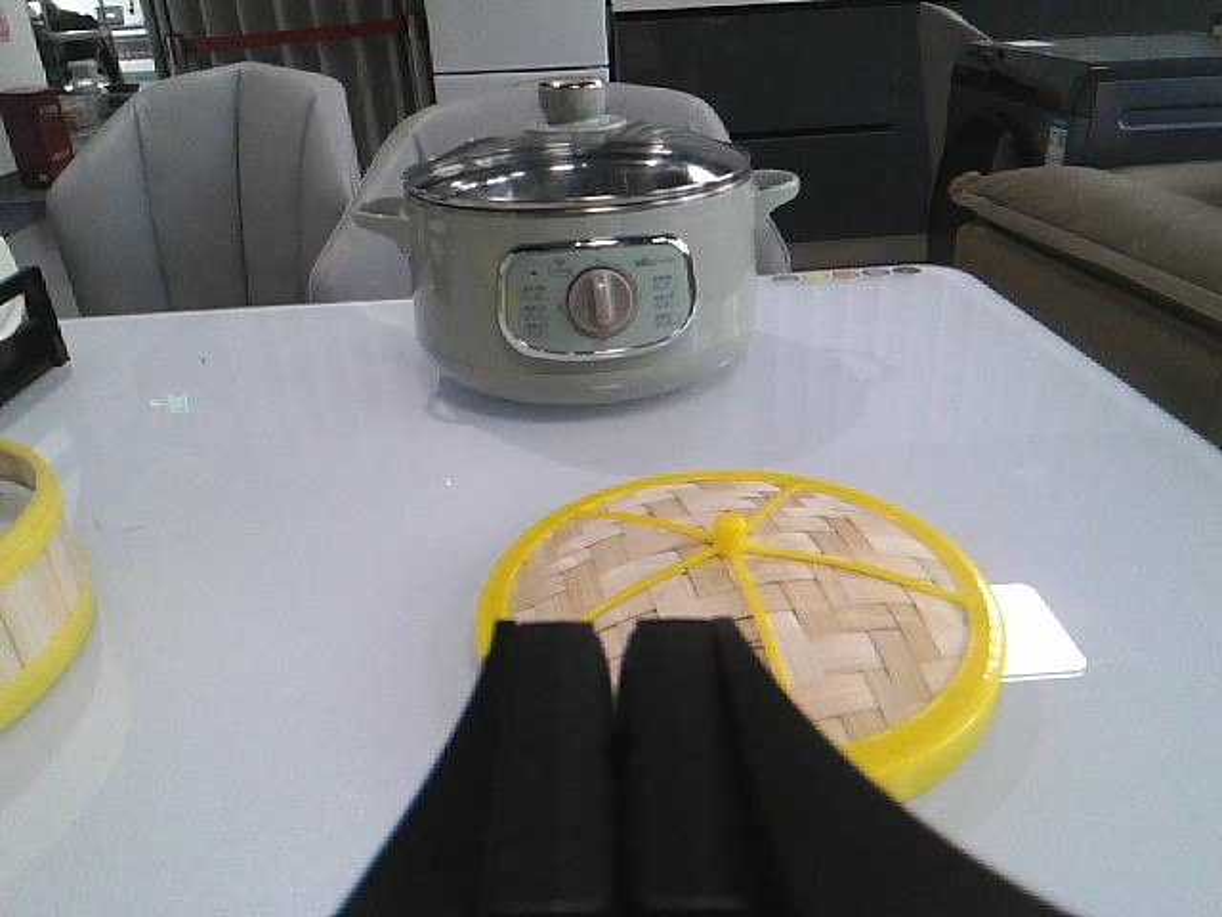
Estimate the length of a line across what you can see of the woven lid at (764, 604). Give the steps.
Physical size: about 21.5 cm
Opposite edges: (534, 526), (998, 685)
Size in pixels = sqrt((998 - 534)^2 + (685 - 526)^2) = 490 px
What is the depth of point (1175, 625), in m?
0.401
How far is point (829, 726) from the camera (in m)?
0.324
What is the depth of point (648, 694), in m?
0.101
